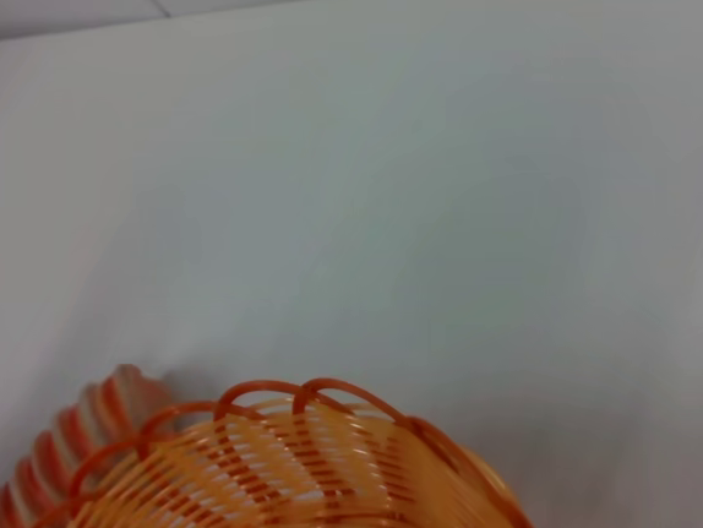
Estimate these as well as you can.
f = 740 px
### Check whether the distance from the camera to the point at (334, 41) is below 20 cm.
No

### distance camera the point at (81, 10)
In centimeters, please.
59.6 cm

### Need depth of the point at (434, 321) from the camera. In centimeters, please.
32.2 cm

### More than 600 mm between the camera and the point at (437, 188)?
No

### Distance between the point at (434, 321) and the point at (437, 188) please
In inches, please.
2.8 in

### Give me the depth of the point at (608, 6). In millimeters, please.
353 mm

